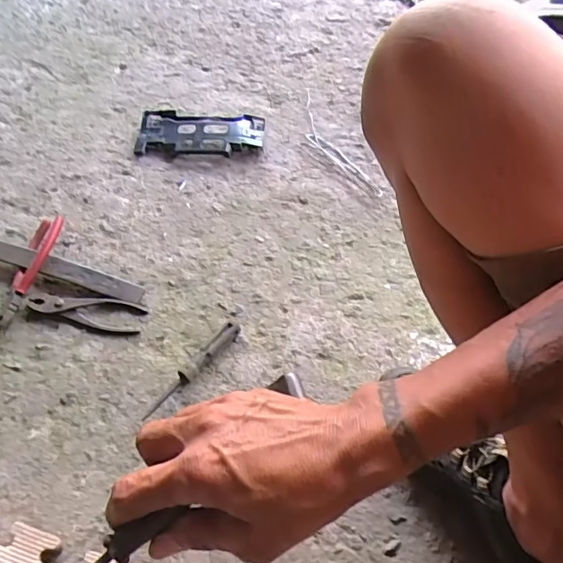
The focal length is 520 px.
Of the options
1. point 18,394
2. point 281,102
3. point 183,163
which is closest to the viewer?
point 18,394

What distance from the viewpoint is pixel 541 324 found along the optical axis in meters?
0.252

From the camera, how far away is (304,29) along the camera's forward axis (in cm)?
107.3

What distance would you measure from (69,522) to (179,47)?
0.878 meters

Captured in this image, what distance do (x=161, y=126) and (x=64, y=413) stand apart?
0.484 metres

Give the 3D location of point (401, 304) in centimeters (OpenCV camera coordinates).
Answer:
(15.5, 3.0, 67.0)

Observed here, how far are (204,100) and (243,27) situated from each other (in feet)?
0.872

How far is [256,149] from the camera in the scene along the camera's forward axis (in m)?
0.827

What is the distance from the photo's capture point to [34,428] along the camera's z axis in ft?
1.863

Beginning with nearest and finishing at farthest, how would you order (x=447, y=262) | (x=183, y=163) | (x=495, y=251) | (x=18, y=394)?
(x=495, y=251)
(x=447, y=262)
(x=18, y=394)
(x=183, y=163)

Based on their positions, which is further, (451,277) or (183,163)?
(183,163)

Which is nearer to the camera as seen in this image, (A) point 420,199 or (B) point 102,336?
(A) point 420,199

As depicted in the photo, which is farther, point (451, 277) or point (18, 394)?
point (18, 394)

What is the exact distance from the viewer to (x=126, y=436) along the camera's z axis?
559 mm

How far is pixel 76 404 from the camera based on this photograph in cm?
58.4

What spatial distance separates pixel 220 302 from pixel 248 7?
2.560 feet

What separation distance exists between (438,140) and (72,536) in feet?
1.591

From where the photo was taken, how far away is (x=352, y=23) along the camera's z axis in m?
1.088

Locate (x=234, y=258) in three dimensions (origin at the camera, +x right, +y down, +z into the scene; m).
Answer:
(-0.065, -0.031, 0.712)

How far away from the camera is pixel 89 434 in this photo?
0.563 meters

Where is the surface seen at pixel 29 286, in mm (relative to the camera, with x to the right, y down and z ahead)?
(-330, 6, 676)

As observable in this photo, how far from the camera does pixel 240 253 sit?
71.7 cm

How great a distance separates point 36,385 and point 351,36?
2.906 feet
